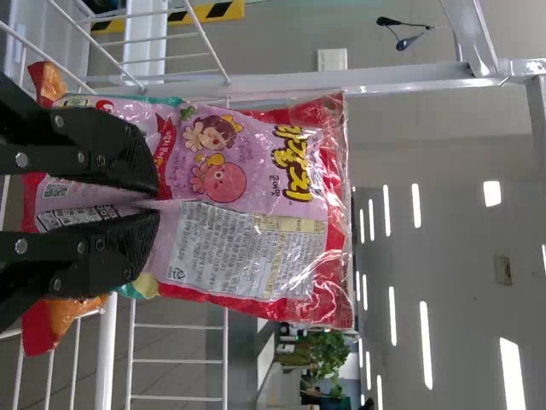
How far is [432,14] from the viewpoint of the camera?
1.34m

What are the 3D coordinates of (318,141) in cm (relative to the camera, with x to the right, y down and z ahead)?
(3.3, -4.3, 24.1)

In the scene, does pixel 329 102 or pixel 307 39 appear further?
pixel 307 39

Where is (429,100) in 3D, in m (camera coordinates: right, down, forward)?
(0.604, -0.390, 1.281)

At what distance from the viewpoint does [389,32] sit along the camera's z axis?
1.35 meters

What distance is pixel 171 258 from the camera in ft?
0.66

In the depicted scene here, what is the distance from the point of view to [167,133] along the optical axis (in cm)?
21.1

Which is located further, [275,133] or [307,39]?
[307,39]

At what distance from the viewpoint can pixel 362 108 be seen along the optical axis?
1315mm

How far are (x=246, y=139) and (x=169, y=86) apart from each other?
0.394ft

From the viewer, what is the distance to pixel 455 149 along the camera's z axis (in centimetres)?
136.8

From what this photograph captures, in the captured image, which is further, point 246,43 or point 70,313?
point 246,43

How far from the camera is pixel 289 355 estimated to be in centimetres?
774.0

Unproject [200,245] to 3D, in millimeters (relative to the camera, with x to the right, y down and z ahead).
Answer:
(-43, 26, 198)

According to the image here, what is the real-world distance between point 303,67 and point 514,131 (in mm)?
834

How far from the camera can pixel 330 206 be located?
0.23 metres

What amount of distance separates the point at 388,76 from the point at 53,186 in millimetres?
247

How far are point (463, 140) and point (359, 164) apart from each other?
17.43 inches

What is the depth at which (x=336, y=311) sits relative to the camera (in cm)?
23.2

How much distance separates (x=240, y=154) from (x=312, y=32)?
1.40 metres

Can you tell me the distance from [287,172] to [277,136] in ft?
0.09
